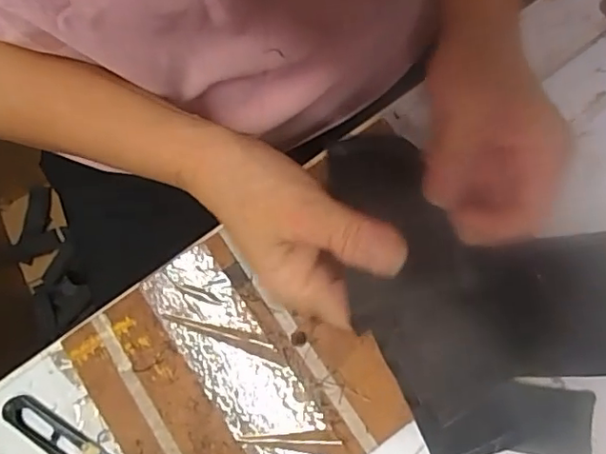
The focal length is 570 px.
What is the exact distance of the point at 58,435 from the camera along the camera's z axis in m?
0.401

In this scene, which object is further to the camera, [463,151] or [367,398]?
[367,398]

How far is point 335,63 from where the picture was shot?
0.373 metres

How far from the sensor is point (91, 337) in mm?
400

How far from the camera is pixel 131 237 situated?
506 millimetres

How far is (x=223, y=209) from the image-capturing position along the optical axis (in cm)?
26.8

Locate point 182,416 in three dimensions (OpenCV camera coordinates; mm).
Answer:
(-78, 123, 386)

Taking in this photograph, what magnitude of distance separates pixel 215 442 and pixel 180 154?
0.204 meters

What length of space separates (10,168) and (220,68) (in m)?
0.851

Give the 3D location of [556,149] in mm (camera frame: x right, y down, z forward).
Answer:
(117, -36, 255)

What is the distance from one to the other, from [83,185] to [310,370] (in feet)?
0.859

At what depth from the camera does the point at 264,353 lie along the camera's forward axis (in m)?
0.387

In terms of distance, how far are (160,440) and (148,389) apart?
0.033 m

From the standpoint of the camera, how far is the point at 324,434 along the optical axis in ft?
1.235

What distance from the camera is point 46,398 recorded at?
406 millimetres

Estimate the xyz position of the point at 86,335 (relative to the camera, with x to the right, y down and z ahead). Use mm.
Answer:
(-147, 73, 401)

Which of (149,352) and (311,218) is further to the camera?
(149,352)

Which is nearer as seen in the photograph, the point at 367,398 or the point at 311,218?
the point at 311,218

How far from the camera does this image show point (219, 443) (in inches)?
15.00

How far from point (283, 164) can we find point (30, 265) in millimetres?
1038
